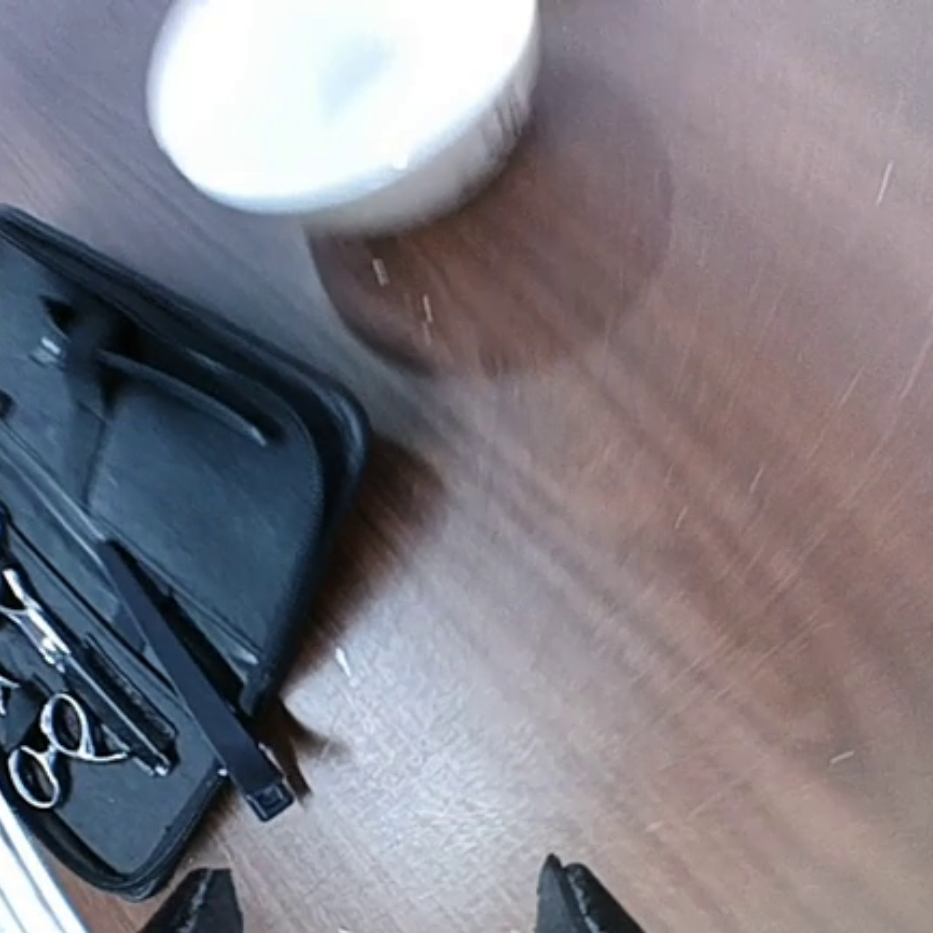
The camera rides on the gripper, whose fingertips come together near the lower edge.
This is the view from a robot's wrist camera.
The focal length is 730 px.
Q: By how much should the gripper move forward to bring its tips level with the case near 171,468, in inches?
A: 6.1 inches.
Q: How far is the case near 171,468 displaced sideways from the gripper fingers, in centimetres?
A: 6.8 centimetres to the left.
